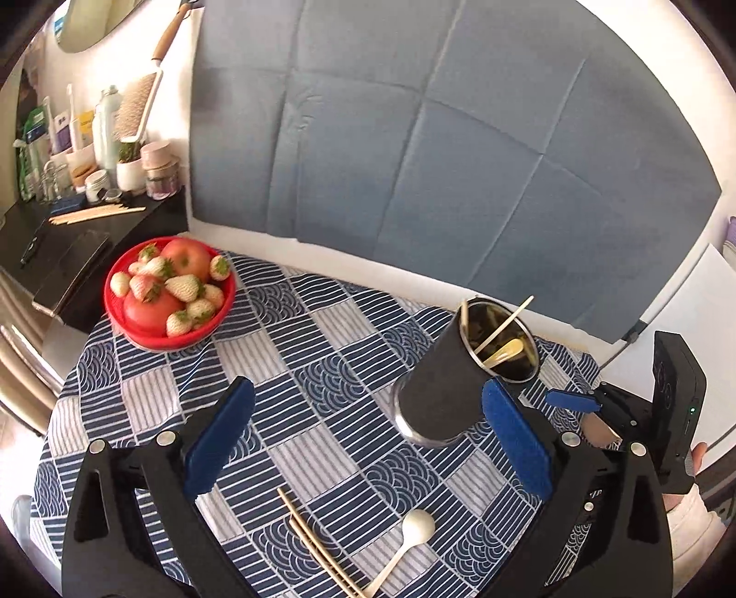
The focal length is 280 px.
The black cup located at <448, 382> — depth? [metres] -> 0.252
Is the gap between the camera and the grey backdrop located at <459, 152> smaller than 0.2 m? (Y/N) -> N
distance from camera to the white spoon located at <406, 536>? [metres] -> 0.223
